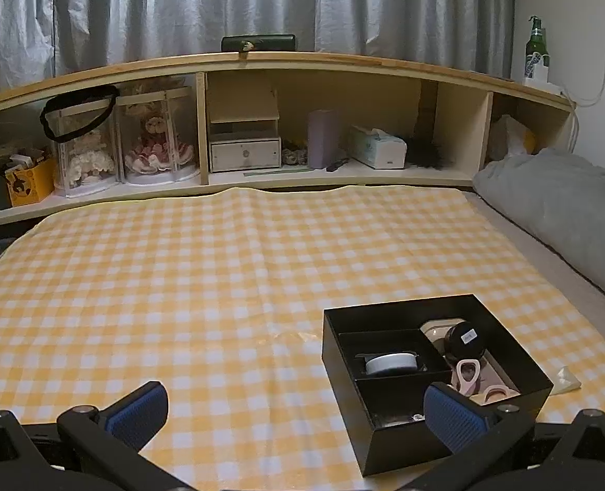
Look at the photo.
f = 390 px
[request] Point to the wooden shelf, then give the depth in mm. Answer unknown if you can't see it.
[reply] x=245, y=66, 715 millimetres
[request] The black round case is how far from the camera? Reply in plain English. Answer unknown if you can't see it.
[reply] From the lens, the black round case is about 398 millimetres away.
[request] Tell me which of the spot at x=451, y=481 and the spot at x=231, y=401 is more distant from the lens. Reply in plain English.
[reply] Measured from the camera, the farther of the spot at x=451, y=481 and the spot at x=231, y=401 is the spot at x=231, y=401.
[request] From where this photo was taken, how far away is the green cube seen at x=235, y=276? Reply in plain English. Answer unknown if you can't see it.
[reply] unknown
